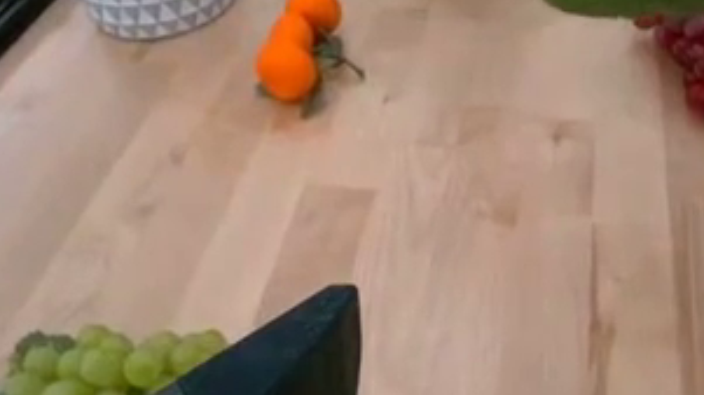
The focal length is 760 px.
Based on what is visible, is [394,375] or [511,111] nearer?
[394,375]

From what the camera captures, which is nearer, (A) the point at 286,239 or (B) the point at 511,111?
(A) the point at 286,239

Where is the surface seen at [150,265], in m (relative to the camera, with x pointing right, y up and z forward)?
(-0.120, -0.041, 0.487)

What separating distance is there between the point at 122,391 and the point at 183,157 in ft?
0.704

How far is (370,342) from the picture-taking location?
421 mm

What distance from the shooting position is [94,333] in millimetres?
395

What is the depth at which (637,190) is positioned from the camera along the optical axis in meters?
0.465

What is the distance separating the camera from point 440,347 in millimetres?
410

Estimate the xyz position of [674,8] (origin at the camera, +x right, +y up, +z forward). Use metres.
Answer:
(0.107, 0.063, 0.239)

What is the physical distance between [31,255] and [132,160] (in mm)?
93

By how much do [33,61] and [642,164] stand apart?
49.5 centimetres

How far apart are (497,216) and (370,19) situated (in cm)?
25.0

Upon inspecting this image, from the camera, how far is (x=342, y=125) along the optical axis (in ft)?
1.817

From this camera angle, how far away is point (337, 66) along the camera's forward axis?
0.604 metres

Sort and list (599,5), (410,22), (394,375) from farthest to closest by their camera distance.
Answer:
(410,22)
(394,375)
(599,5)

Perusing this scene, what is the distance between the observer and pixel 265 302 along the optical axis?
45.3 cm

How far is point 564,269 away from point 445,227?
0.079 meters

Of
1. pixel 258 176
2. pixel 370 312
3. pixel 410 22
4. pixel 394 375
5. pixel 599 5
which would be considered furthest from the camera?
pixel 410 22

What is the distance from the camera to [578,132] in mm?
512

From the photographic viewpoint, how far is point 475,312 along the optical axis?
42.2 cm

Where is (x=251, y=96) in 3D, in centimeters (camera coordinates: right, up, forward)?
(-7.3, 7.6, 59.2)

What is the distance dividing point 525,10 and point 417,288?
299 millimetres

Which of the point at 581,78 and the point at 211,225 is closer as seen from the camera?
the point at 211,225
